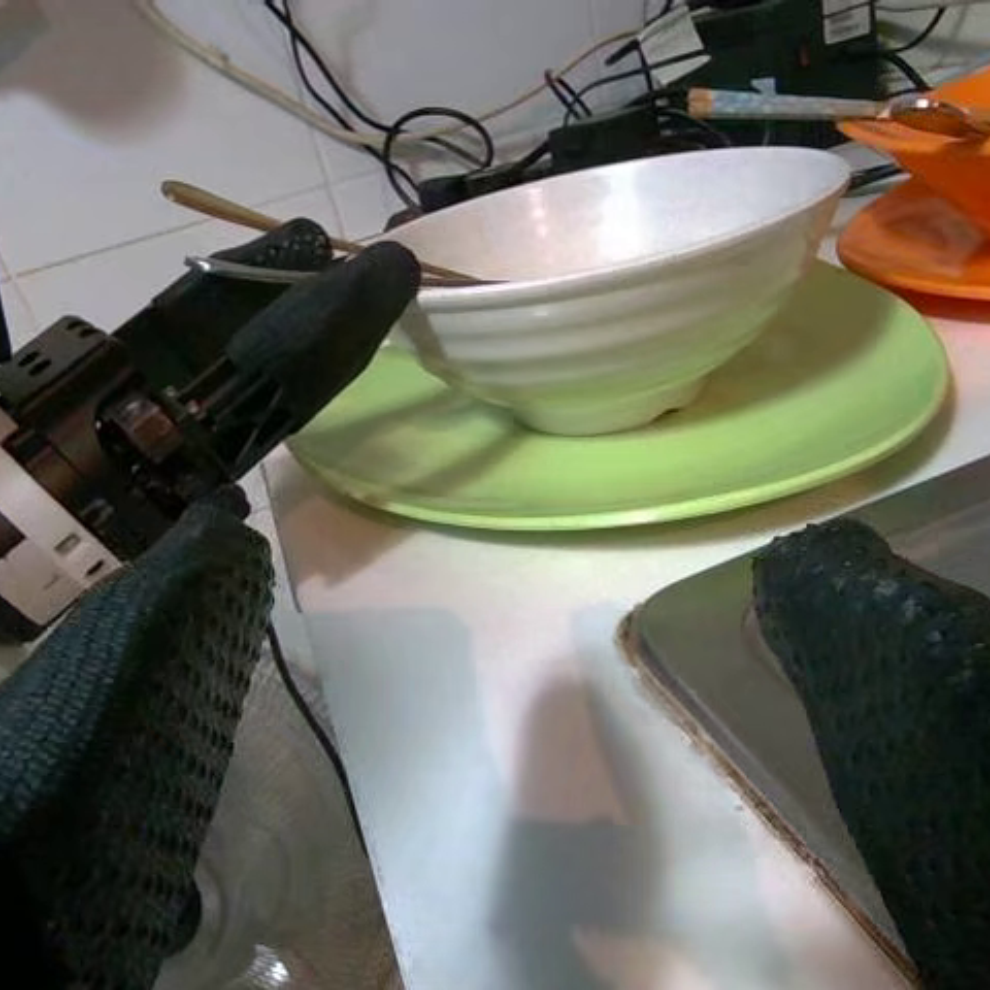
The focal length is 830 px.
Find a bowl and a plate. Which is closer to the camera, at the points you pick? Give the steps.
Bowl: pixel (644, 269), depth ≈ 19.4 cm
Plate: pixel (844, 376), depth ≈ 24.9 cm
Compare the depths: 19.4 < 24.9
Answer: bowl
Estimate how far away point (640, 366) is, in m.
0.221
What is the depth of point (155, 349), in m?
0.229
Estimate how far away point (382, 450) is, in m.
0.280
